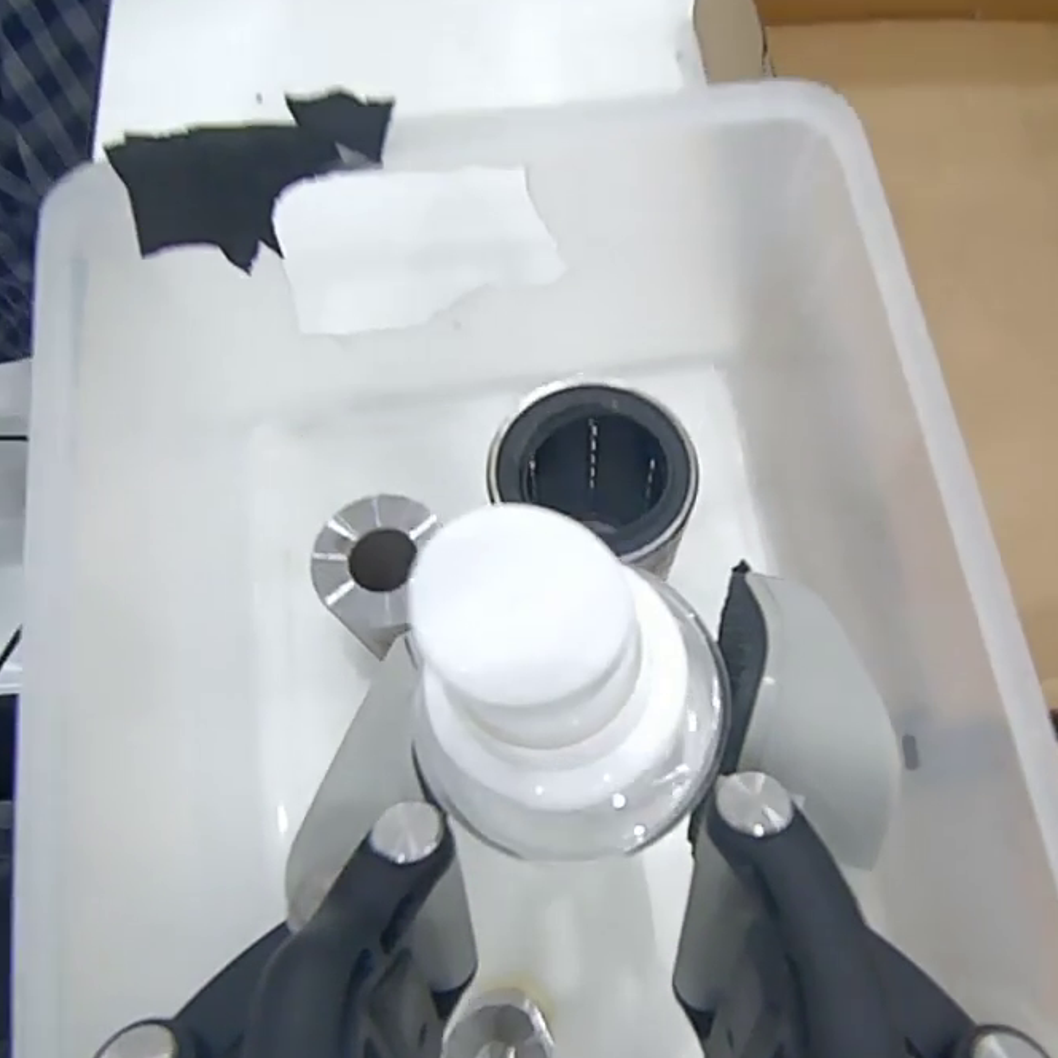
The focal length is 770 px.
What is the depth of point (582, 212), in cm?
20.5
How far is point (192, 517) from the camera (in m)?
0.255
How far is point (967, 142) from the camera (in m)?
0.302
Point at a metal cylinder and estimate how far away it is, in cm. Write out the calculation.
Location: (368, 547)
Opposite edges: (347, 629), (388, 495)
Size in the image = sqrt((388 - 347)**2 + (629 - 495)**2) = 140 px
True size ~ 3.8 cm
Distance from the camera = focal length * true size / size in the image = 770 * 3.8 / 140 = 20.9 cm
